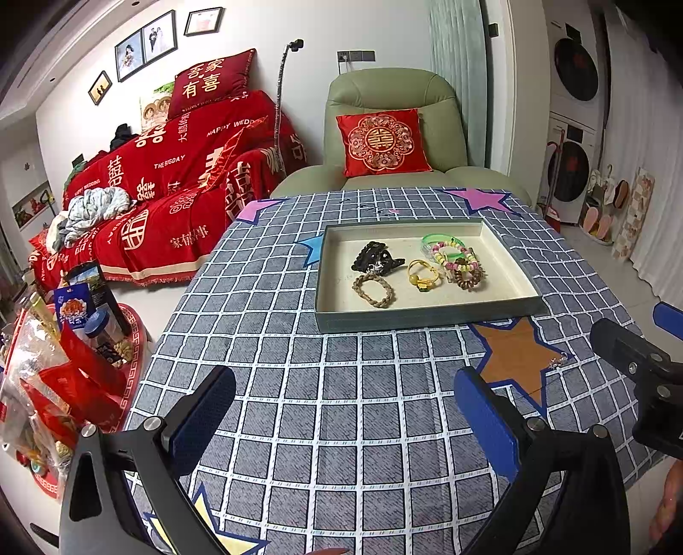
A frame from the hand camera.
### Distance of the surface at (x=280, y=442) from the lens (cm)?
21.4

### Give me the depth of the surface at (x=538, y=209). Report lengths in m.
1.339

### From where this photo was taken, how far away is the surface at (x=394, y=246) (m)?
0.438

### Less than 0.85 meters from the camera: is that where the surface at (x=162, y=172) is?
no

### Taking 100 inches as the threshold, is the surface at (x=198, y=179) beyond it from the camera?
no

